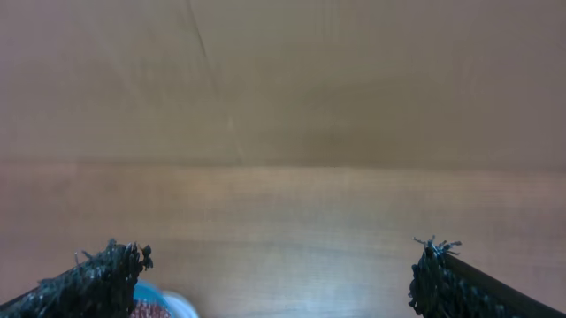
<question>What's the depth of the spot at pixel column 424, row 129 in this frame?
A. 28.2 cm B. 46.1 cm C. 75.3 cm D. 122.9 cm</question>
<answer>B</answer>
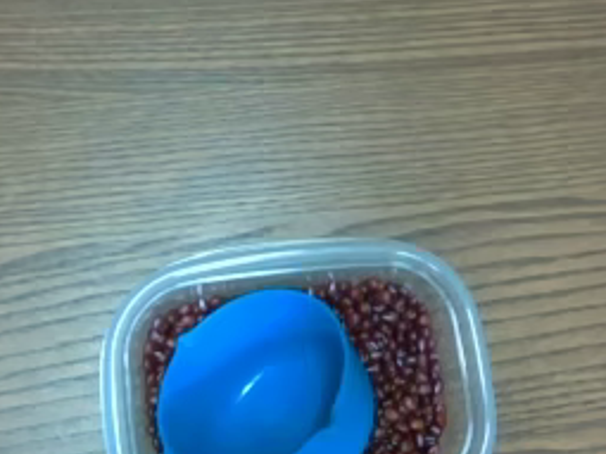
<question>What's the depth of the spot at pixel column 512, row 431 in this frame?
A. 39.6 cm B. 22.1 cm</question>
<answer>A</answer>
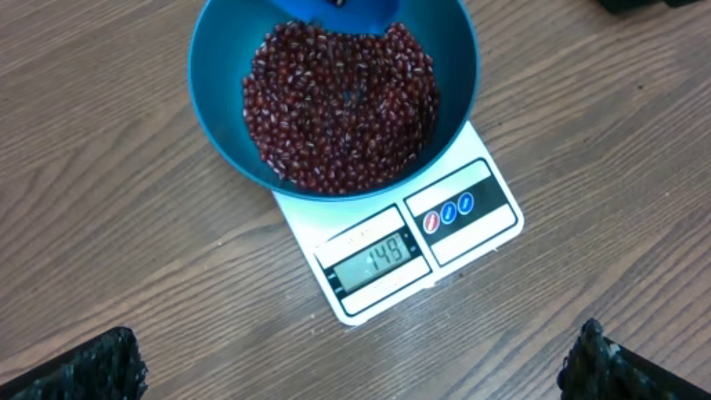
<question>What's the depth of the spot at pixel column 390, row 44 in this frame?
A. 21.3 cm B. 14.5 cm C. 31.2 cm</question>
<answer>C</answer>
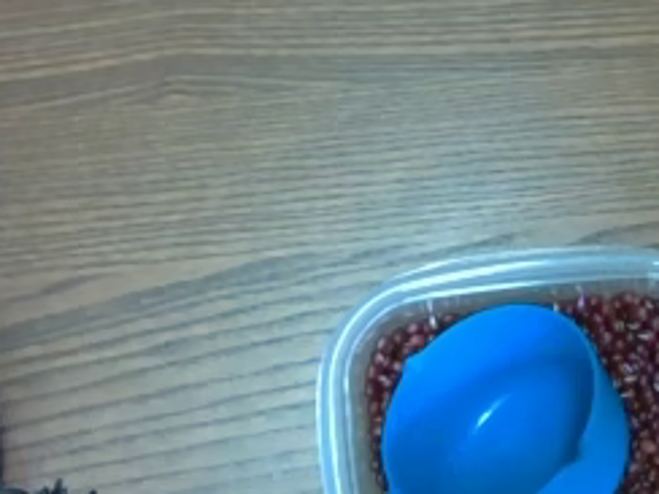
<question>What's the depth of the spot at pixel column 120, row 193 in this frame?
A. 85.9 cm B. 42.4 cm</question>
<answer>B</answer>
